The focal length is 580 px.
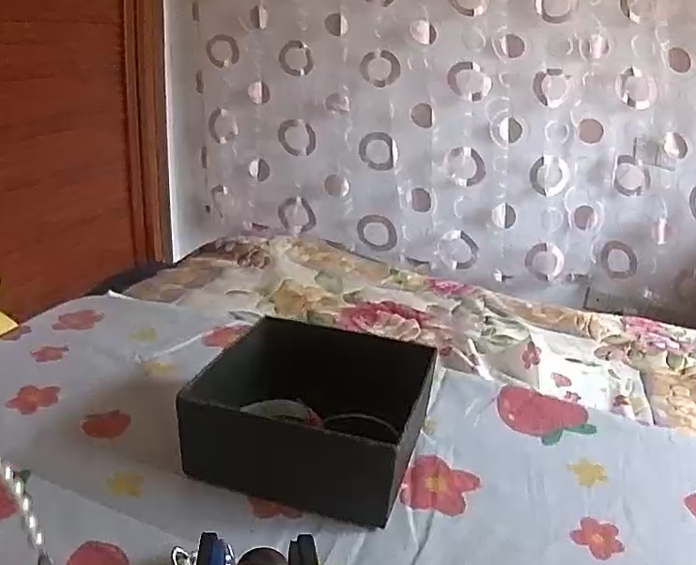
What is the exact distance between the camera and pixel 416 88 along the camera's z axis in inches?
81.02

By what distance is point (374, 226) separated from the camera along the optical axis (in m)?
2.274

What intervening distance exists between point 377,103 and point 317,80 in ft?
0.812

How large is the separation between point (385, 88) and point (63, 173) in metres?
1.300

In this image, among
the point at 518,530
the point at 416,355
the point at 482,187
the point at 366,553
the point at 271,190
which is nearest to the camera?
the point at 366,553

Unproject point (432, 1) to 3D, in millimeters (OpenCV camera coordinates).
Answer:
(336, -1041, 1936)

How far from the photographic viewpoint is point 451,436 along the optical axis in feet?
1.268

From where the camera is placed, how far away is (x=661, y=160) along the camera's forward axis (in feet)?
6.042

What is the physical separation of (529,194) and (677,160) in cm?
59.2

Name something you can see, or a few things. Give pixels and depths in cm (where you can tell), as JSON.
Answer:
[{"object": "strawberry-print sheet", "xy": [589, 548], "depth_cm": 28.9}, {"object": "open black box", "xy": [307, 421]}]

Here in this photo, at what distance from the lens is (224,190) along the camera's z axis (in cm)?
240.0

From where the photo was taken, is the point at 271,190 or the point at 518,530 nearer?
the point at 518,530

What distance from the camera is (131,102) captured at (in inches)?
52.41

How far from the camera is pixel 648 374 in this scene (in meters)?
1.107

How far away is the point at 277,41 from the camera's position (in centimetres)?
214.1

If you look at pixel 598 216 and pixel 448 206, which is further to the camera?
pixel 448 206

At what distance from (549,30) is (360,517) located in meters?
2.006

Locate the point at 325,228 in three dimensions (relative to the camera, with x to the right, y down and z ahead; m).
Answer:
(-0.087, -0.218, 2.336)
